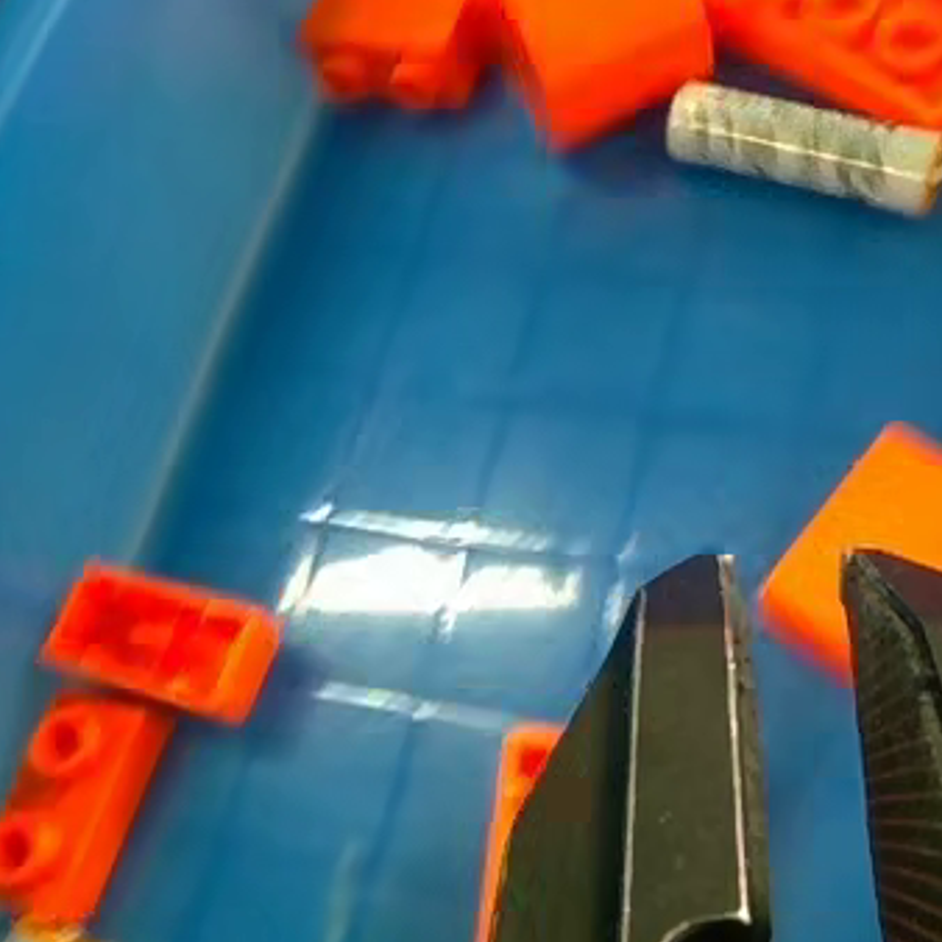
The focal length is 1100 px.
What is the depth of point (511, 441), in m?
0.20
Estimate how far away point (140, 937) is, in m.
0.17
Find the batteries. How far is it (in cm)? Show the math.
Location: (801, 143)
Edges: (667, 117), (941, 179)
Apparent size = √((941 - 667)² + (179 - 117)²) = 281 px
True size ≈ 5.2 cm
Depth = focal length × true size / apparent size = 1100 × 5.2 / 281 = 20.4 cm
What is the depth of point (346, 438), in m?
0.20
